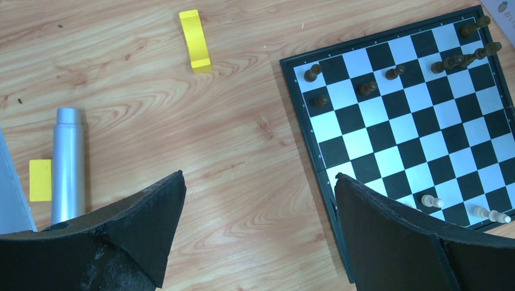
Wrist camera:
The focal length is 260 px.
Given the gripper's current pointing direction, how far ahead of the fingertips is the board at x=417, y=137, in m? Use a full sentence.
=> Counting only the direction the gripper points, the board at x=417, y=137 is ahead of the jaw tips by 0.162 metres.
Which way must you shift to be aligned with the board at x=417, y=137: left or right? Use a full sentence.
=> The board at x=417, y=137 is positioned to the gripper's right.
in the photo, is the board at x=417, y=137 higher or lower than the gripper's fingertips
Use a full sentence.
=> The board at x=417, y=137 is higher in the photo.
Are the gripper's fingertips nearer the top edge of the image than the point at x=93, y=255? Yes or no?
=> Yes.
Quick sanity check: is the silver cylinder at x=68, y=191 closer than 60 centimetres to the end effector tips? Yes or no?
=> Yes.
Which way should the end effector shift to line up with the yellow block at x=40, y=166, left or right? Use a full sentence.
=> The lateral correction needed for the yellow block at x=40, y=166 is to the left.
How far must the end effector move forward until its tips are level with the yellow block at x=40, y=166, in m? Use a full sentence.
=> In the pointing direction, the distance still to close between the jaws and the yellow block at x=40, y=166 is 0.098 metres.
